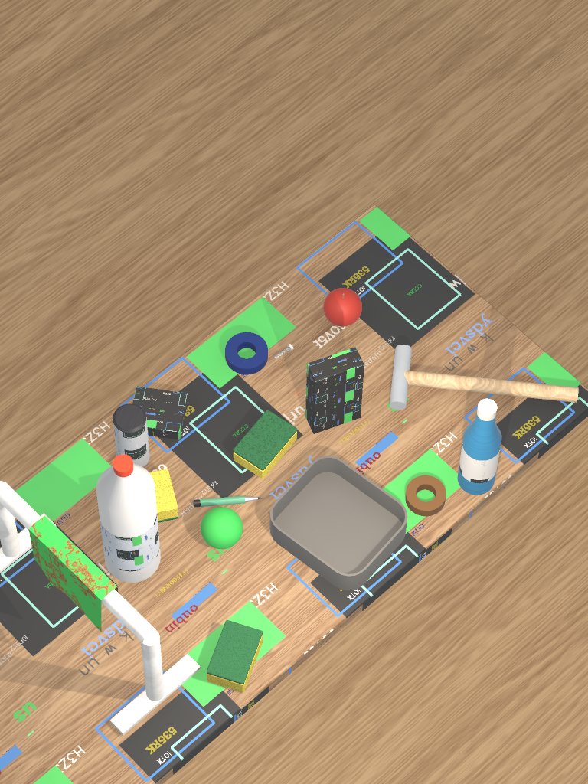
- What is the true 3D distance from the box at [334, 390] to the can at [132, 433] in feet?
- roughly 1.1 feet
- At what distance from the camera does the can at [132, 433] appear in feet?
- Estimated at 12.6 feet.
- Could you estimate how far the marker at [223, 501] is from the camera in feet?
- Around 12.8 feet.
- Which is further into the scene, the surface at [115, 384] or the box at [334, 390]?
- The surface at [115, 384] is the more distant one.
